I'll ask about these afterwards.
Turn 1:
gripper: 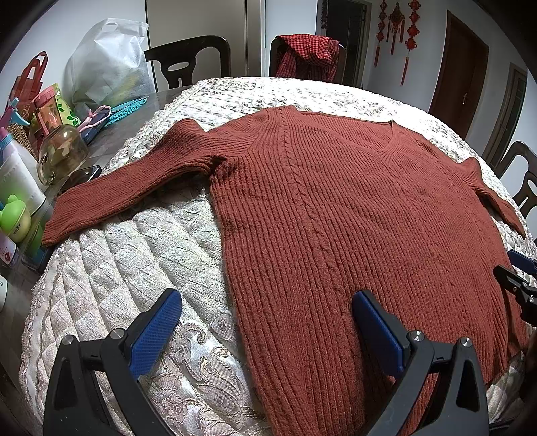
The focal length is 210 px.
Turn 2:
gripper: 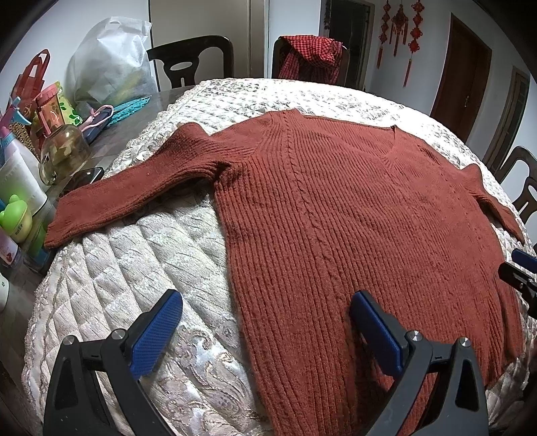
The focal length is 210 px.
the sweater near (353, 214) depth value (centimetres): 15.3
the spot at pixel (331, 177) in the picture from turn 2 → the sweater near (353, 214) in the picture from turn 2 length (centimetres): 4.6
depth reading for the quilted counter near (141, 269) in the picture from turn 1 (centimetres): 12.2
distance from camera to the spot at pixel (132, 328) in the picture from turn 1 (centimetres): 6.9
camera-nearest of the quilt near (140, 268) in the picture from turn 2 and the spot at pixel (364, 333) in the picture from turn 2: spot at pixel (364, 333) in the picture from turn 2
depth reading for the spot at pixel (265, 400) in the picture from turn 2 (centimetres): 7.6
